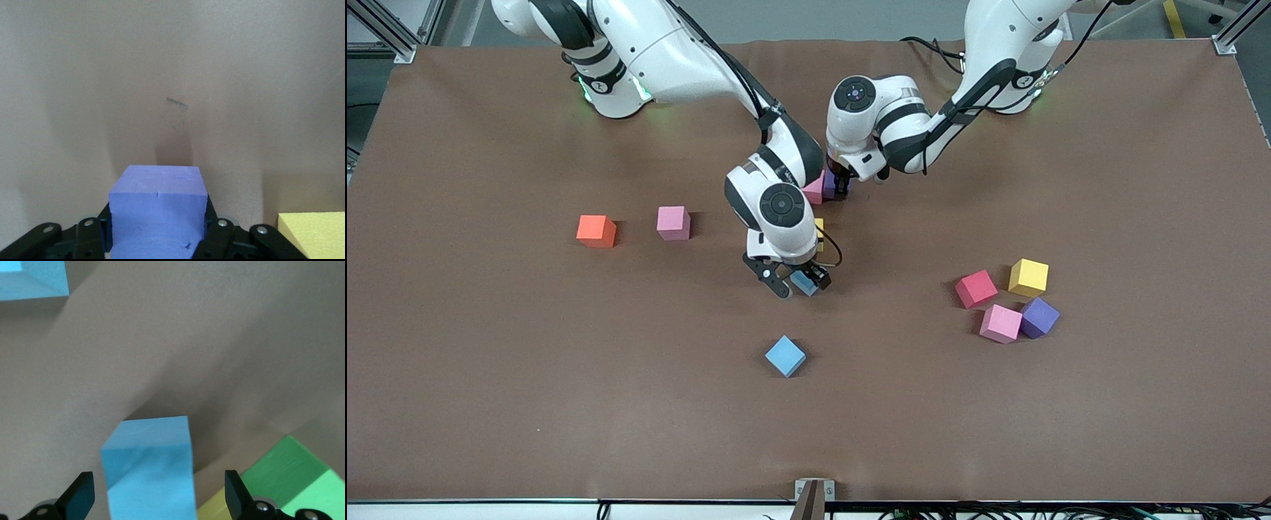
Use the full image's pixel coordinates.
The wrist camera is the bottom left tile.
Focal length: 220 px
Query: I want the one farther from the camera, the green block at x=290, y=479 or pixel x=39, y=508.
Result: green block at x=290, y=479
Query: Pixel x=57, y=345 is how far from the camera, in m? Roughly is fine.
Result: 0.19
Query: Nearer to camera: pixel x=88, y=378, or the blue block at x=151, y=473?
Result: blue block at x=151, y=473
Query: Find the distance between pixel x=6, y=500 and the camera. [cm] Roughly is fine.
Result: 22
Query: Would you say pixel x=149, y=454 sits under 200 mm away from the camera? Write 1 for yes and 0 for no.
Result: 1
